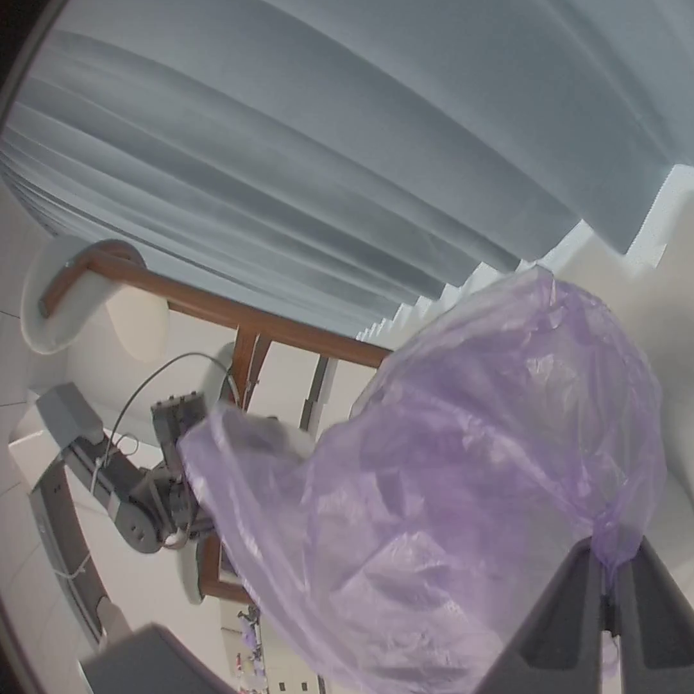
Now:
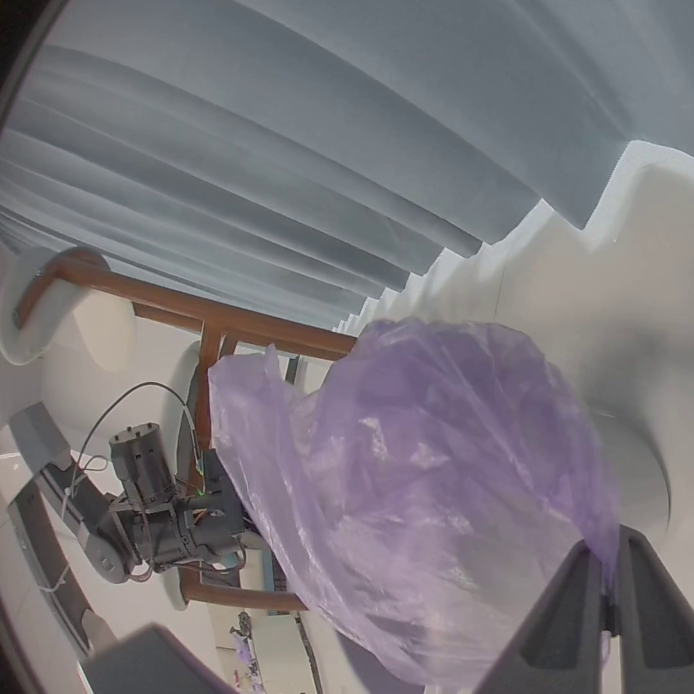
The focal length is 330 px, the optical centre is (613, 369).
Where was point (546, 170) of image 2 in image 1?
[587, 192]
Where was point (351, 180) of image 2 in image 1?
[392, 193]
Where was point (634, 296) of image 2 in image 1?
[672, 326]
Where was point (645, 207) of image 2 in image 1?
[687, 235]
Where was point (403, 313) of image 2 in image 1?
[437, 322]
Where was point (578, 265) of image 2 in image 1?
[616, 289]
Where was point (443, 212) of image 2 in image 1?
[482, 228]
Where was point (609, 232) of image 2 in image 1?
[650, 259]
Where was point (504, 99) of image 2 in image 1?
[549, 123]
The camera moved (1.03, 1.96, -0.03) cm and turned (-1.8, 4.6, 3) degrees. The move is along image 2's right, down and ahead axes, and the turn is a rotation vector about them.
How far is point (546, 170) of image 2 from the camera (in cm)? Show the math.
In image 1: (587, 192)
Lens distortion: too large to triangulate
Depth by eye ≈ 32.1 cm
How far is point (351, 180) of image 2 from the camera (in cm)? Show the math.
In image 1: (392, 193)
Lens distortion: too large to triangulate
Depth by eye ≈ 34.1 cm
